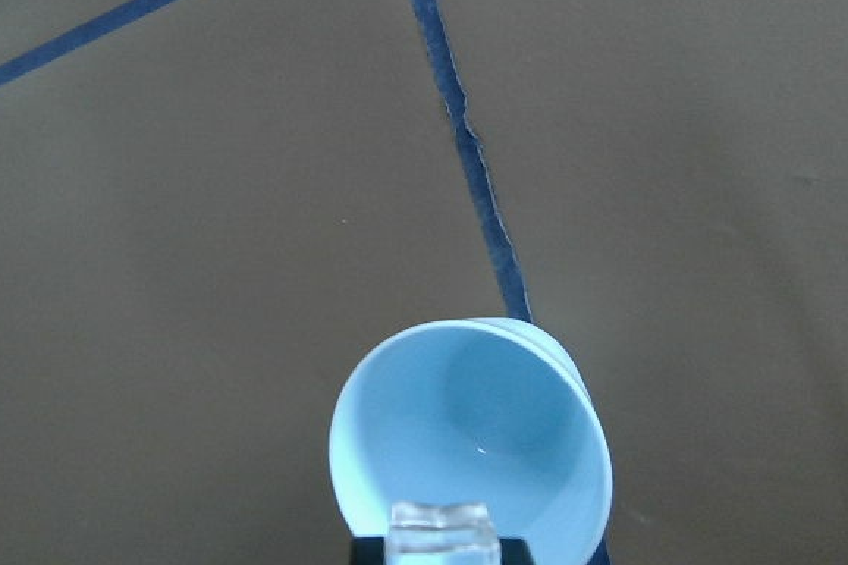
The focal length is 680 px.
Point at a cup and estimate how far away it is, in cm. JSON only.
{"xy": [462, 411], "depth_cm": 24.8}
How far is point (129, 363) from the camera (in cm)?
31.5
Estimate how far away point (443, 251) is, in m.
0.269
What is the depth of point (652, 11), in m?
0.247
